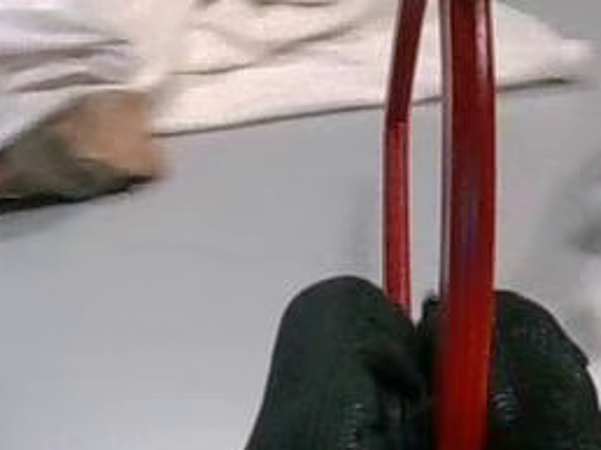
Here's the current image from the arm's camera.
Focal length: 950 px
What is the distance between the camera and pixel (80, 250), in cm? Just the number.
38.3
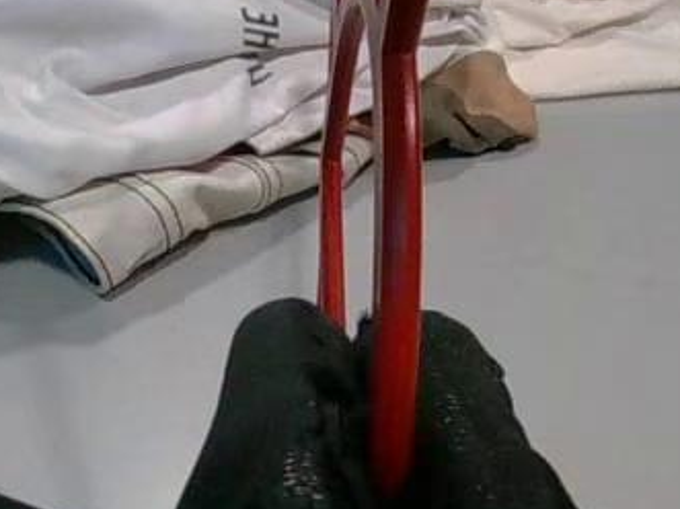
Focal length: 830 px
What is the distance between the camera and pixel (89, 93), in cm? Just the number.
28.8
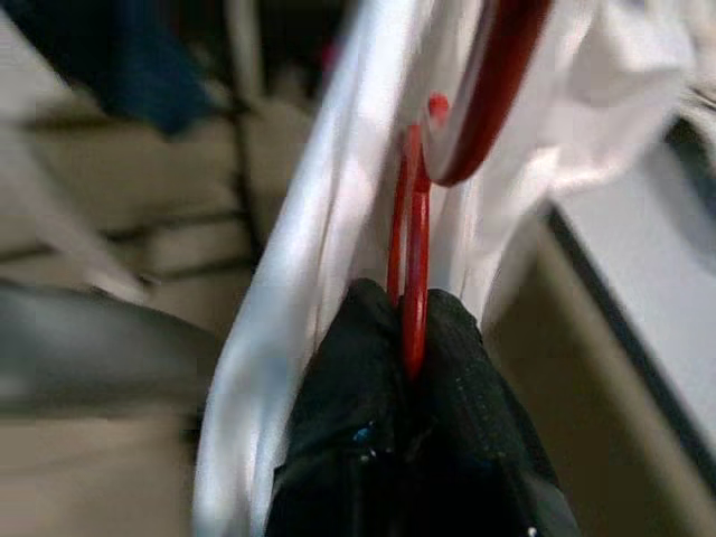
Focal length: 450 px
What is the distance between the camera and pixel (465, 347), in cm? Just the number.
6.9
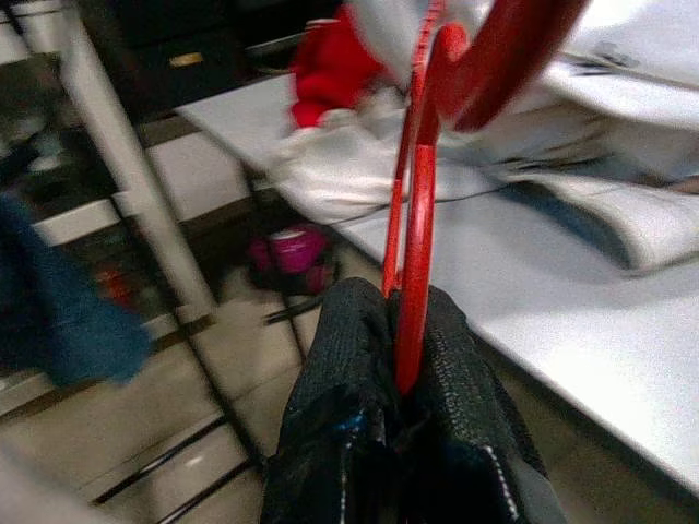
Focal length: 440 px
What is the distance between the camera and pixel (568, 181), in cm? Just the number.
24.5
